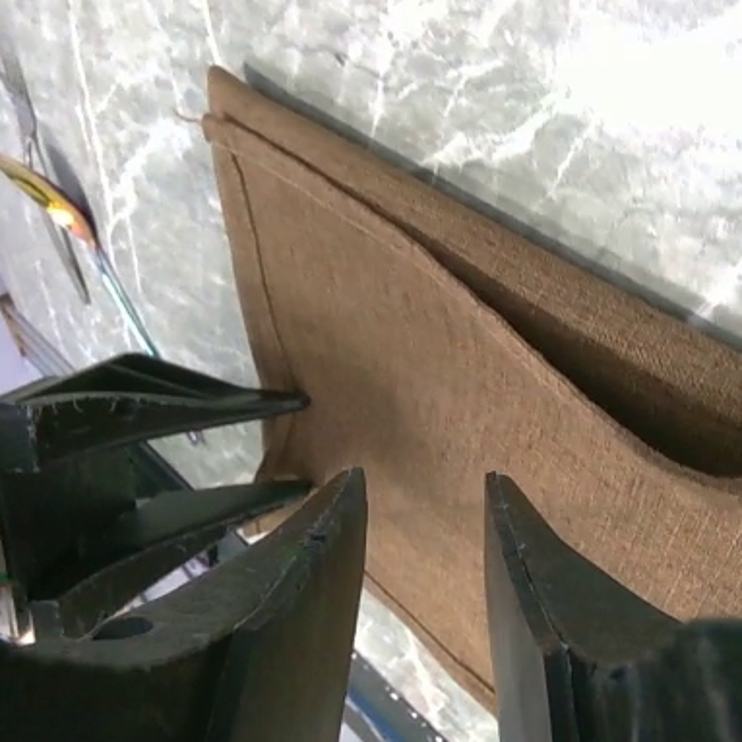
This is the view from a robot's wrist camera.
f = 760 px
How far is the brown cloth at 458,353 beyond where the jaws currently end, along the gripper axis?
7.4cm.
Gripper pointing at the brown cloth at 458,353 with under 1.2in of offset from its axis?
No.
